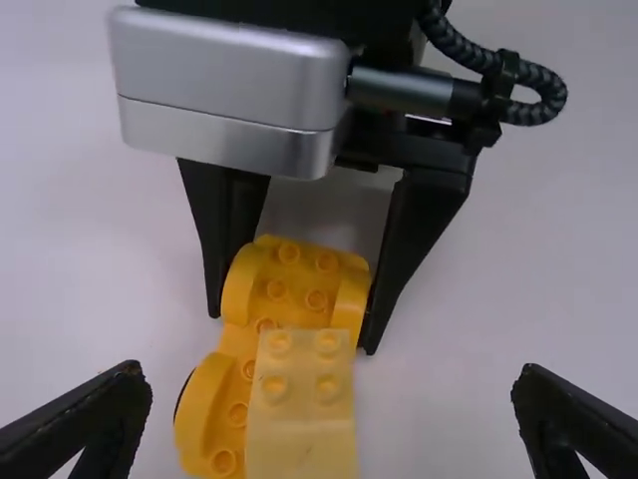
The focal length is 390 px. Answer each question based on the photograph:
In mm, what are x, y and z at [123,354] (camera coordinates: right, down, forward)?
(-90, 49, 171)

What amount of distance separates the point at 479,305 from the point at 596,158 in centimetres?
10.6

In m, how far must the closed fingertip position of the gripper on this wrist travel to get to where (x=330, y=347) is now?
0.035

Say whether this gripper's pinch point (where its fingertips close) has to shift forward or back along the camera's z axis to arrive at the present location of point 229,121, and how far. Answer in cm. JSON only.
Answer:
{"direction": "back", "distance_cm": 2.6}

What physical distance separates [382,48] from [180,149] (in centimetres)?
4.1

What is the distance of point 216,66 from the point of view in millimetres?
64

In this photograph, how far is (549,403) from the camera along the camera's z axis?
0.080 m

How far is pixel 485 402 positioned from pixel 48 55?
314mm

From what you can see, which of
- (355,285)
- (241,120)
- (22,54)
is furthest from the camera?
(22,54)

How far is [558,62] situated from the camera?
227 millimetres

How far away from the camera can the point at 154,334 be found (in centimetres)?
17.4

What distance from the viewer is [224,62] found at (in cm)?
6.3

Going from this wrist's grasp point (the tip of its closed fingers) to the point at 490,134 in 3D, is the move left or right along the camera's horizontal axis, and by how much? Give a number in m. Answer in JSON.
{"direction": "right", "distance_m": 0.031}

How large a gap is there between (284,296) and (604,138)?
0.189m

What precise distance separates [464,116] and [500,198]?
0.135 m

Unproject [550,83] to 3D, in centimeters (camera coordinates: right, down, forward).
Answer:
(4.3, -3.1, 7.5)

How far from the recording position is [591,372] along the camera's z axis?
16.2cm

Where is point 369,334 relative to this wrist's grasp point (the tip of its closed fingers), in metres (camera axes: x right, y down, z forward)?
(0.016, 0.002, 0.060)

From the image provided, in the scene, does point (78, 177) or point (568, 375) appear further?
point (78, 177)

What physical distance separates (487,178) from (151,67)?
0.174 m

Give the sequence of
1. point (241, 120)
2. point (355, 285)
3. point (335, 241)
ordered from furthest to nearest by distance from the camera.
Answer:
point (335, 241) > point (355, 285) > point (241, 120)

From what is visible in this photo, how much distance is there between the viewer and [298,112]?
0.066m

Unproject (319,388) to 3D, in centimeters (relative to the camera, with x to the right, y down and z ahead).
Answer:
(-0.3, 4.7, 12.5)

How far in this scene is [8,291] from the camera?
0.602ft

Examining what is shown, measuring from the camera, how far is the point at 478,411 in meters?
0.158

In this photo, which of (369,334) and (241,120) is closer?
(241,120)

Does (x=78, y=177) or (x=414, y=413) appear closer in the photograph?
(x=414, y=413)
